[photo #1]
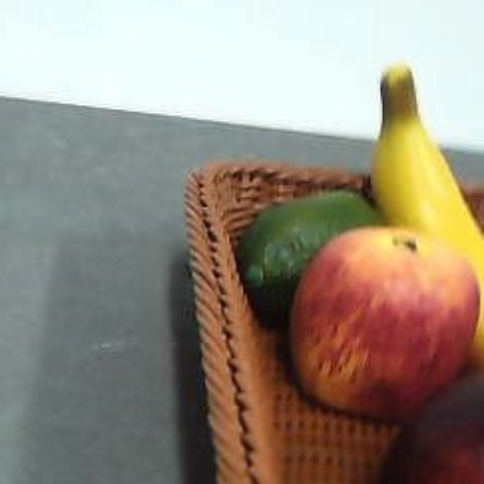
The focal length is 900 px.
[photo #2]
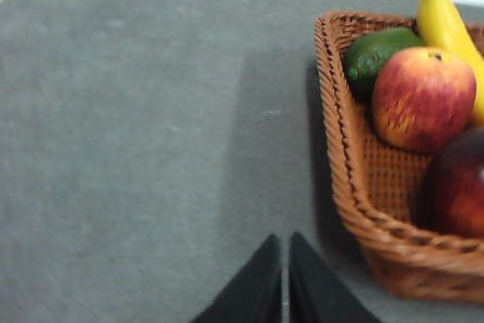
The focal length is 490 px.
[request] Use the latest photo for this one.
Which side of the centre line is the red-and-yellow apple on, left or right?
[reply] Right
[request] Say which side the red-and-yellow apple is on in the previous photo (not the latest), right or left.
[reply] Right
